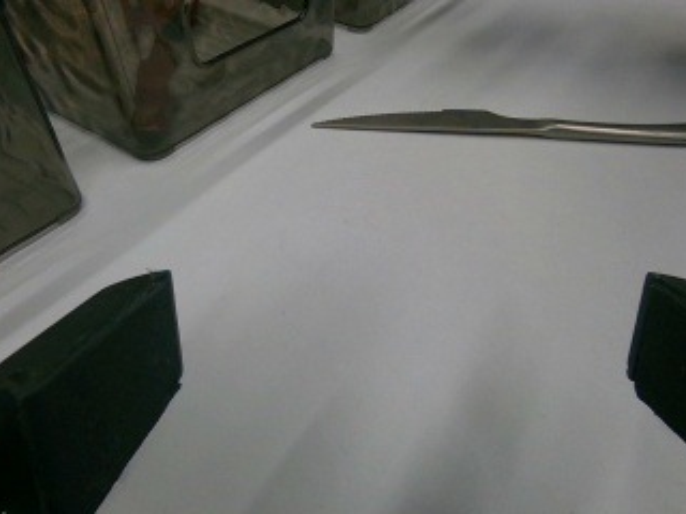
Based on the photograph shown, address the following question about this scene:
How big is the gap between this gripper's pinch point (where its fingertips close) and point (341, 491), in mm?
61

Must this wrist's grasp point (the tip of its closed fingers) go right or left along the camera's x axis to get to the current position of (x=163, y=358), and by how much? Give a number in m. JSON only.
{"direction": "left", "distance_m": 0.045}

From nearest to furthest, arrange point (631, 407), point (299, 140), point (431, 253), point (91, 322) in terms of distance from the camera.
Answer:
point (91, 322) → point (631, 407) → point (431, 253) → point (299, 140)

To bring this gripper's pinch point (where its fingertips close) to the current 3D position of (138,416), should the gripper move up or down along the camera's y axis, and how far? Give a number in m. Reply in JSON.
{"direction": "down", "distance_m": 0.018}

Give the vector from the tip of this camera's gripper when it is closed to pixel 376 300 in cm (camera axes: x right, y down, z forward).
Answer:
(-0.2, 0.9, 5.8)

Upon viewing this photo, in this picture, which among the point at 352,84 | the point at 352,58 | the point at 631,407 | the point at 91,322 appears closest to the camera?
the point at 91,322

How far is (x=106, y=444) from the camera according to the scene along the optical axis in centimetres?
6.8

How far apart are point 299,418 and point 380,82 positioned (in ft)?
0.69

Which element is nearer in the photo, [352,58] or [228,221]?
[228,221]

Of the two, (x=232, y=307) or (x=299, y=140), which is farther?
(x=299, y=140)

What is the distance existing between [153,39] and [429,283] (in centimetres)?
14.4

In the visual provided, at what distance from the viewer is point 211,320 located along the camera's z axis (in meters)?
0.16

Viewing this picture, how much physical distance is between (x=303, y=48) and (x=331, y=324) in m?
0.18

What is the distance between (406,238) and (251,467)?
105mm

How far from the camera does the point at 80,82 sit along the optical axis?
0.651 ft

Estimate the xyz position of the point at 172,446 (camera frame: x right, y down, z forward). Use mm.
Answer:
(-48, 54, 134)

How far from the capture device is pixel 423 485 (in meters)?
0.13

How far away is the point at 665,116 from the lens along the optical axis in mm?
272

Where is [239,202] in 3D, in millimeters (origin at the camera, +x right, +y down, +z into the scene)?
(-44, -23, 202)

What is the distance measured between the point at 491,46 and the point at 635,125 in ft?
0.39

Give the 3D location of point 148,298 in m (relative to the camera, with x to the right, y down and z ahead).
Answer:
(-0.031, 0.007, 0.075)

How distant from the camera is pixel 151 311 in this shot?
0.08 m

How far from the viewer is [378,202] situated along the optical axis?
8.14 inches

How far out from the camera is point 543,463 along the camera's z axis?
134mm

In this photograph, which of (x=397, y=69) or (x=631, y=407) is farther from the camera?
(x=397, y=69)

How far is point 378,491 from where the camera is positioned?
128 millimetres

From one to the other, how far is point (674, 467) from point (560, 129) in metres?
0.17
